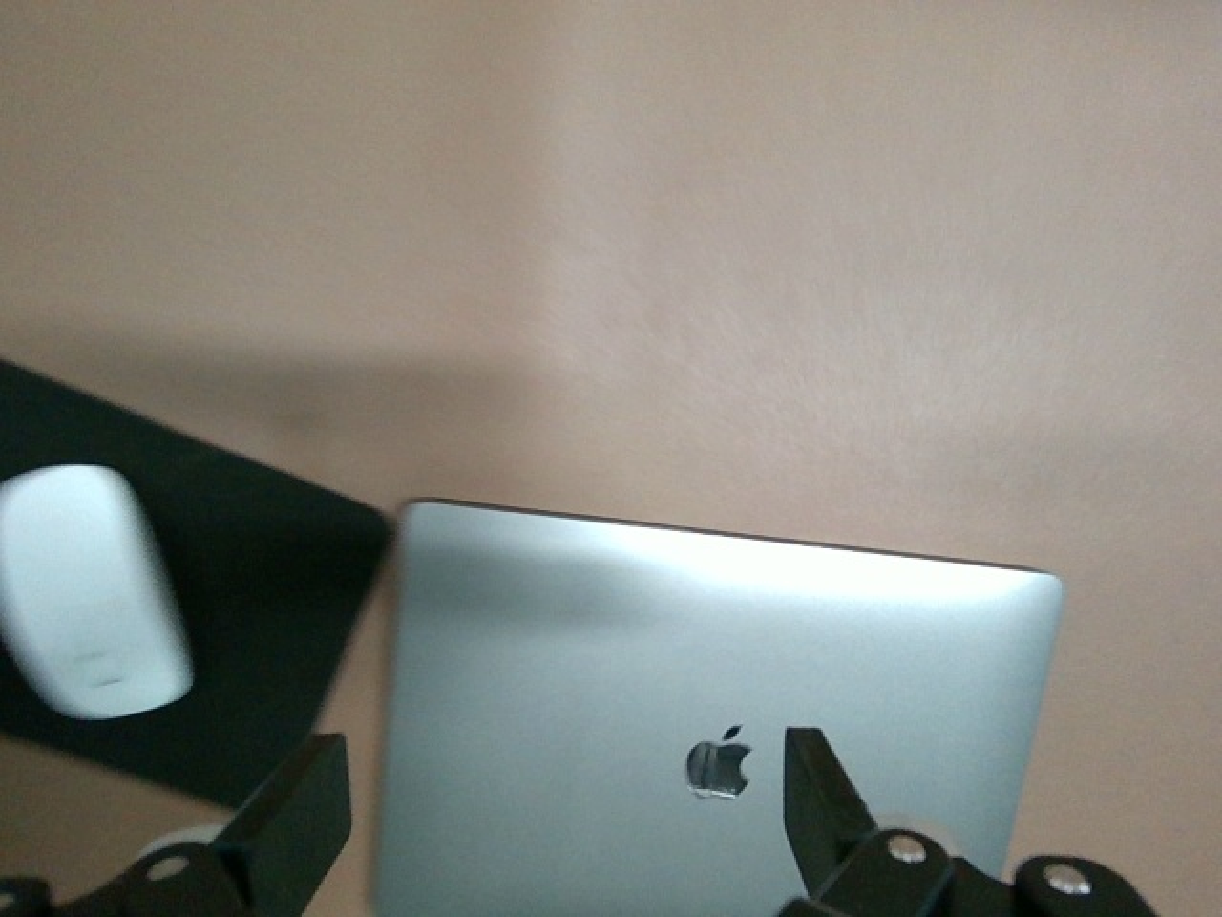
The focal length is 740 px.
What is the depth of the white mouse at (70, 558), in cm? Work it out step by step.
Physical span ≈ 11.1 cm
Edges: (45, 469), (116, 717)
Apparent span = sqrt((116 - 45)^2 + (717 - 469)^2) = 258 px
Depth = focal length * physical span / apparent span = 740 * 11.1 / 258 = 31.8 cm
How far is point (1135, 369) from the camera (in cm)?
33.8
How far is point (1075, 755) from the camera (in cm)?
36.4
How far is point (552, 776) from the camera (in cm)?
34.3
